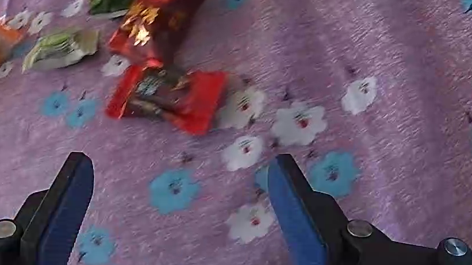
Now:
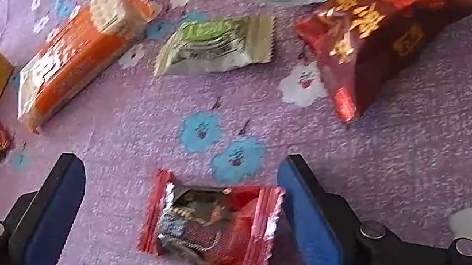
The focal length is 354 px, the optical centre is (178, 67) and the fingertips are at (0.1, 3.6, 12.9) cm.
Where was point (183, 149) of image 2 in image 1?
[45, 117]
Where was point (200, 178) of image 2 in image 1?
[58, 130]
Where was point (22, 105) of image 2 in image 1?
out of view
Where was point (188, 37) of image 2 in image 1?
[43, 44]
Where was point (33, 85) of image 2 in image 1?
out of view
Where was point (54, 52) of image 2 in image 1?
out of view
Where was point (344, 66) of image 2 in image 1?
[140, 47]
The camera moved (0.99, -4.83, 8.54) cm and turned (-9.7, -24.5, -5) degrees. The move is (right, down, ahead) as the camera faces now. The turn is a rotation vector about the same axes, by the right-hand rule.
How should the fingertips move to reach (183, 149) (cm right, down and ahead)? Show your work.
Same point in image 1: (45, 117)
Lens distortion: small
Without the rotation = (45, 117) rotated by (9.7, 24.5, 5) degrees = (202, 50)
Parallax in y = 50 - 149 = -99 px
Pixels from centre = 50 - 67 = -17 px
Depth = (focal length * move down - pixels from centre * move ahead) / parallax = (354 * (-4.83) - (-17) * 8.54) / (-99) = (-1709.82 - (-145.18)) / (-99) = -1564.64 / (-99) = 15.8 cm
Right of the camera = (x - centre x) * depth / focal length = (183 - 178) * 15.8 / 354 = 0.2 cm
Down from the camera = (y - centre y) * depth / focal length = (149 - 67) * 15.8 / 354 = 3.7 cm
From the fingertips = (right, down, depth) - fingertips = (0.2, 3.7, 15.8) - (0.1, 3.6, 12.9) = (0.1, 0.1, 2.9) cm
Is that point where the fingertips would close? no
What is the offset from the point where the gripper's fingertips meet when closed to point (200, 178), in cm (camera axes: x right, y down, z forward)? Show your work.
Same point in image 1: (58, 130)
Lens distortion: small
Without the rotation = (58, 130) rotated by (9.7, 24.5, 5) degrees = (212, 63)
Parallax in y = 63 - 178 = -115 px
Pixels from centre = 63 - 67 = -4 px
Depth = (focal length * move down - pixels from centre * move ahead) / parallax = (354 * (-4.83) - (-4) * 8.54) / (-115) = (-1709.82 - (-34.16)) / (-115) = -1675.66 / (-115) = 14.6 cm
Right of the camera: about 1.0 cm
Down from the camera: about 4.7 cm
From the fingertips = (right, down, depth) - fingertips = (1.0, 4.7, 14.6) - (0.1, 3.6, 12.9) = (0.9, 1.1, 1.7) cm
Is that point where the fingertips would close? maybe
